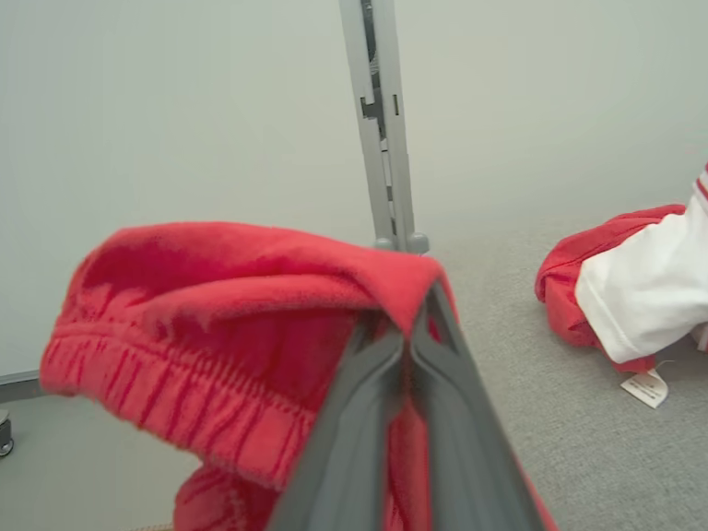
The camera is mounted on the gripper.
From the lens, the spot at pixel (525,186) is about 838 millimetres away.
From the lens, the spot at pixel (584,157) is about 818 millimetres away.
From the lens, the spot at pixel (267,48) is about 724 millimetres away.
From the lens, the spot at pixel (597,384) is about 301 millimetres away.
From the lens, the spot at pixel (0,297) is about 875 millimetres away.
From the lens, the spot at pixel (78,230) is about 831 millimetres away.
